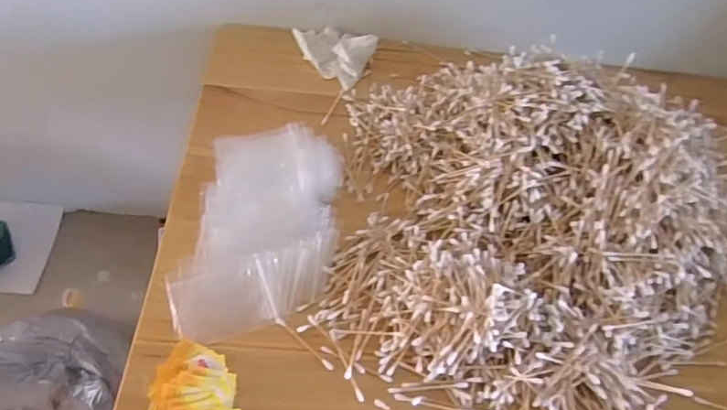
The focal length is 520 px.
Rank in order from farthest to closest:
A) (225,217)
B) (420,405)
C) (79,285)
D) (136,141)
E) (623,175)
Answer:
(136,141), (79,285), (623,175), (225,217), (420,405)

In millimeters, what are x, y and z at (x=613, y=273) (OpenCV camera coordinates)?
(257, 72, 584)

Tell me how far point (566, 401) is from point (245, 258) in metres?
0.35

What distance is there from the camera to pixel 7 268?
4.226ft

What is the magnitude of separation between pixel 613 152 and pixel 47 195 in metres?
1.45

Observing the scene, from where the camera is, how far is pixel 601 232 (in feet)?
1.98

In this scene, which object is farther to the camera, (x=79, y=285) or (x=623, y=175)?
(x=79, y=285)

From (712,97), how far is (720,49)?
17.9 centimetres

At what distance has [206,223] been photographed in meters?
0.56

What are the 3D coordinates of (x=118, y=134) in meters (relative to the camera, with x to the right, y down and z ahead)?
(-0.818, -0.234, 1.639)

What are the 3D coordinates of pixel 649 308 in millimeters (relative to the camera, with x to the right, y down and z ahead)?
(299, 111, 595)

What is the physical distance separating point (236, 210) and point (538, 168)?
34.3 cm

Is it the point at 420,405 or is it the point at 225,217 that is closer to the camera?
the point at 420,405

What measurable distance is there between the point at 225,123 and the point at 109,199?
1036 millimetres

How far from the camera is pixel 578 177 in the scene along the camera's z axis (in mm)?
634

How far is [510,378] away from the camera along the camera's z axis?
1.709 ft

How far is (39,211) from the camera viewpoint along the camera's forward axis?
1.38 m

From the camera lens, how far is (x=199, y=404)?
0.45m

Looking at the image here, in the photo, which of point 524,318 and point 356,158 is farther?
point 356,158

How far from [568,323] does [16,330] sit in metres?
1.00

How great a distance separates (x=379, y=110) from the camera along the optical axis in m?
0.72

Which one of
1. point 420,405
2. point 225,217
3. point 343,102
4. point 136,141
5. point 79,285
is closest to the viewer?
point 420,405

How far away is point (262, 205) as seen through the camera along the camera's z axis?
575mm
